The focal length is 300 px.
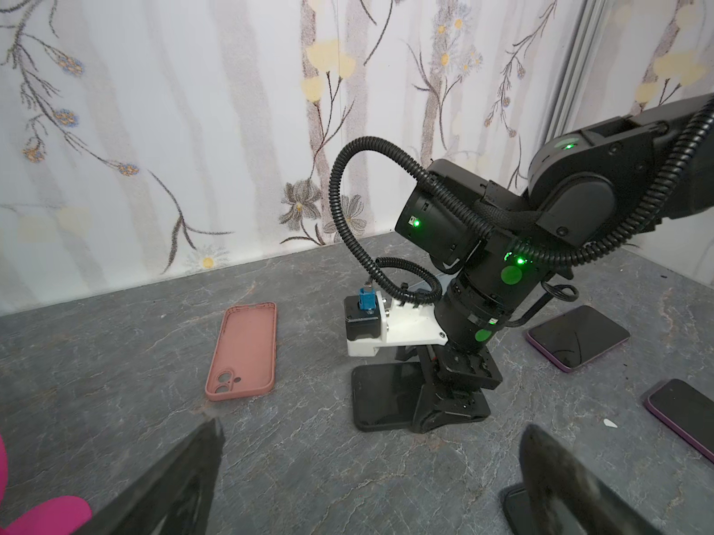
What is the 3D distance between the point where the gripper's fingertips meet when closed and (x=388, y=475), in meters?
0.232

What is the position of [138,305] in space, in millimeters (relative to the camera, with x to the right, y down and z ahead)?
(-337, 54, 479)

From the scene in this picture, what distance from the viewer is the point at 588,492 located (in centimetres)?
6.4

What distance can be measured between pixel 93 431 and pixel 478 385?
390 mm

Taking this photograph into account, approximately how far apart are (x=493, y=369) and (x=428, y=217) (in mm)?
147

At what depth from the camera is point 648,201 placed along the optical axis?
16.7cm

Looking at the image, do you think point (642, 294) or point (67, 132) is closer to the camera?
point (67, 132)

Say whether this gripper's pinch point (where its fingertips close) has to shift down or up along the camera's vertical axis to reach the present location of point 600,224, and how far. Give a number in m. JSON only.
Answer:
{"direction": "up", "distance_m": 0.075}

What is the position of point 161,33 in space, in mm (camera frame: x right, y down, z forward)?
(-269, -303, 422)

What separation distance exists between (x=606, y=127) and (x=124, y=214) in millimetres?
626

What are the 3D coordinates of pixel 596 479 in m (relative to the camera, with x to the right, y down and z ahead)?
(0.056, 0.047, 0.068)

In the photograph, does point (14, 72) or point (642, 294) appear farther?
point (642, 294)

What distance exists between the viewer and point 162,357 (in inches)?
15.68

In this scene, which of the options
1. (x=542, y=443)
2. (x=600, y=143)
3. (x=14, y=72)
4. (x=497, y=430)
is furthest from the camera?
(x=14, y=72)

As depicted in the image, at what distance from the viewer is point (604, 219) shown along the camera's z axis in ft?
0.584

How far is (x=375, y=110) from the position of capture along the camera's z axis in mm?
592

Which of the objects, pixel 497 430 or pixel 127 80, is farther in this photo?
pixel 127 80

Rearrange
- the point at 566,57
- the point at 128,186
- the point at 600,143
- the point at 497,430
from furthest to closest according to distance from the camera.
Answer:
1. the point at 566,57
2. the point at 128,186
3. the point at 497,430
4. the point at 600,143

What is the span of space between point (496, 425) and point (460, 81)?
2.061ft

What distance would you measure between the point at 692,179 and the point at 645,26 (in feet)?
2.359

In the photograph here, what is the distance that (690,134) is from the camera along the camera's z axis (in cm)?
15.1

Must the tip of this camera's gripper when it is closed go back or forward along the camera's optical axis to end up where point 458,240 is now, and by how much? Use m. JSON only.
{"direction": "forward", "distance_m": 0.140}

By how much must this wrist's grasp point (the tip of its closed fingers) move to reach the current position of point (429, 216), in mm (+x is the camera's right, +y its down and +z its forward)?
(55, -88, 141)

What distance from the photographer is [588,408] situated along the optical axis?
1.094ft

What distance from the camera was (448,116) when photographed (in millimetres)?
663

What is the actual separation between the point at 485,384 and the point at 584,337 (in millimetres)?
251

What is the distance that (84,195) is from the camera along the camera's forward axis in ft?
1.542
